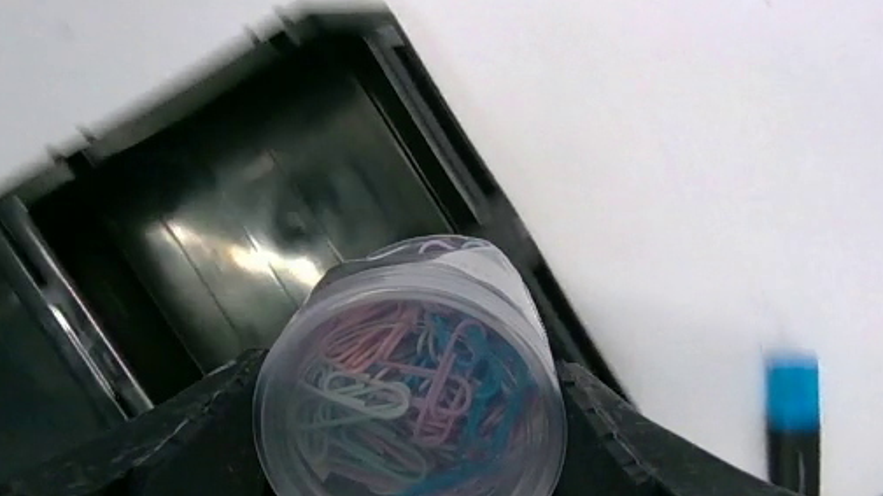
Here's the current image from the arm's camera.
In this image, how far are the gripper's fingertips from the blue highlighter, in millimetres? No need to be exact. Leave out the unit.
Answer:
291
